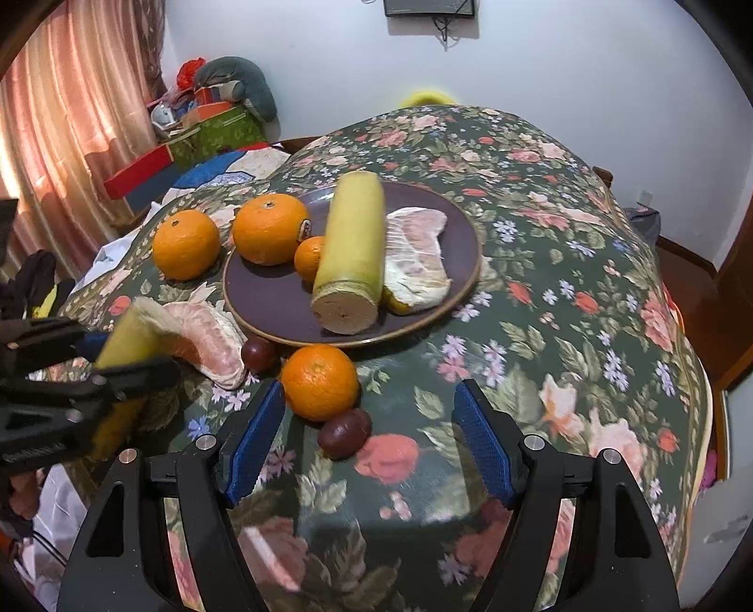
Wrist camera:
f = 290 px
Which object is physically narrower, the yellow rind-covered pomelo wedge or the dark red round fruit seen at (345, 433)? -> dark red round fruit
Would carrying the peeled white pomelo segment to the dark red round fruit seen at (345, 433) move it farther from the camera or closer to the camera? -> closer
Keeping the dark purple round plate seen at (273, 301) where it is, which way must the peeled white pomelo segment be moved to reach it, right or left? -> left
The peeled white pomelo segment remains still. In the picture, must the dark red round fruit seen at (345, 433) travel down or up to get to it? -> up
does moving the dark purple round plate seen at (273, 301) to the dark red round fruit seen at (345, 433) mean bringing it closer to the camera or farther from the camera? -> closer
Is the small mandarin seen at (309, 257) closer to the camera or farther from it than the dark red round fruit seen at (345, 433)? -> farther
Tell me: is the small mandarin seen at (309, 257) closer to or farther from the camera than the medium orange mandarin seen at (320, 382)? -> farther
